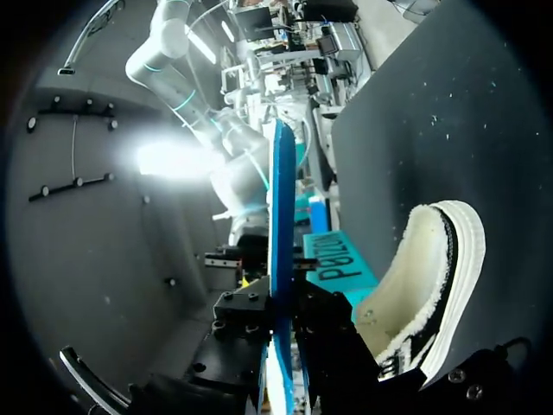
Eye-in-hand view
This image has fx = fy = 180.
Q: What distance is the shoe near (433, 277) from the camera at? Reply in plain English.
A: I'd say 11.8 cm.
Q: Distance, the insole near (278, 200) to the shoe near (433, 277)? Reply in plain English.
A: Roughly 16.1 cm.
Q: What's the distance to the insole near (278, 200) from the camera position? Reply in plain English.
A: That's 8.4 cm.
Q: Which one is closer to the lens, the surface at (336, 256) or the surface at (155, 241), in this image? Reply in plain English.
A: The surface at (336, 256) is closer to the camera.
Q: Tell me the distance between the camera and the surface at (403, 303). Reply in plain English.
A: About 14.4 cm from the camera.
Q: For this photo, is the surface at (289, 220) or the surface at (152, 268) closer to the camera? Reply in plain English.
A: The closer one is the surface at (289, 220).
Q: Depth to the surface at (335, 115), please. Reply in plain English.
A: Estimated at 116.8 cm.
Q: From where this photo was taken, how far away is the surface at (169, 141)? Reply in plain English.
A: Maybe 239.7 cm.
